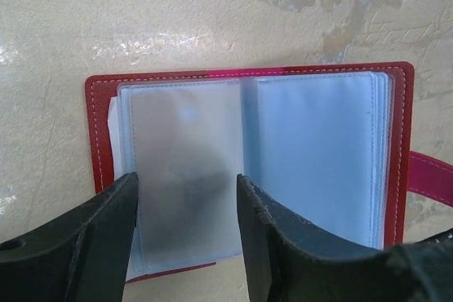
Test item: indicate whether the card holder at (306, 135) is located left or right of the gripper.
Right.
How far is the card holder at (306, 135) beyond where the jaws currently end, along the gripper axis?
22 mm.
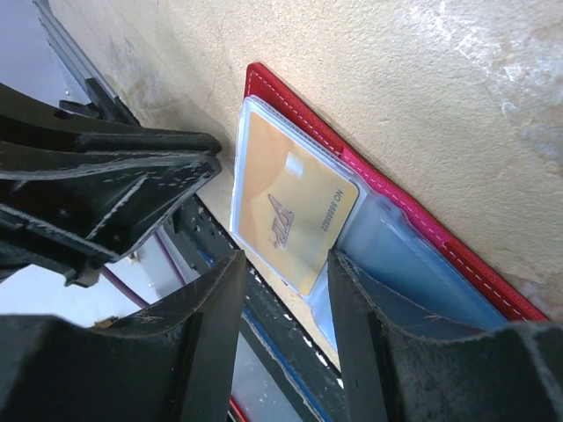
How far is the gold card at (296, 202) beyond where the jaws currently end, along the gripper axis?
15 mm.
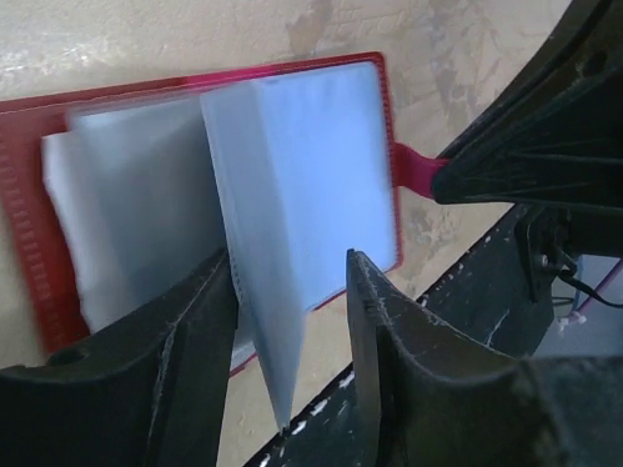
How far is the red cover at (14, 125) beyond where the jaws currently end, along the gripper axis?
14 mm.
